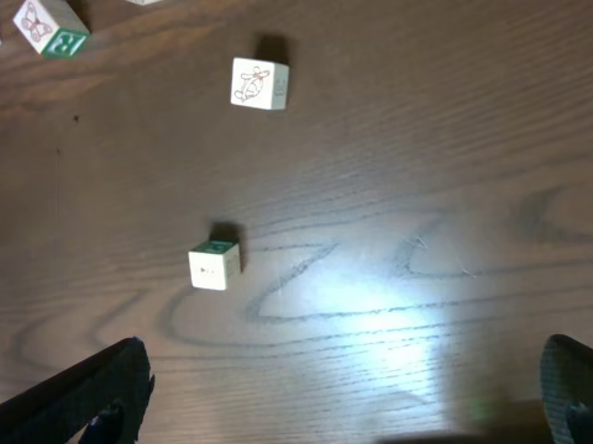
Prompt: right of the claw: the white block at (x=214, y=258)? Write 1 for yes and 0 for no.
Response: 0

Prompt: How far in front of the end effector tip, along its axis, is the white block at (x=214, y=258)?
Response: 7.8 inches

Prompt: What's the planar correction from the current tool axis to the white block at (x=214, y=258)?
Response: 3.8 inches to the left, 3.3 inches down

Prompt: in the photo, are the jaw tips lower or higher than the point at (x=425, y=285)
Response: lower

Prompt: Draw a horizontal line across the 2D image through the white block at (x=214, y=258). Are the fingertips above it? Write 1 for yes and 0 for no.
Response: 0

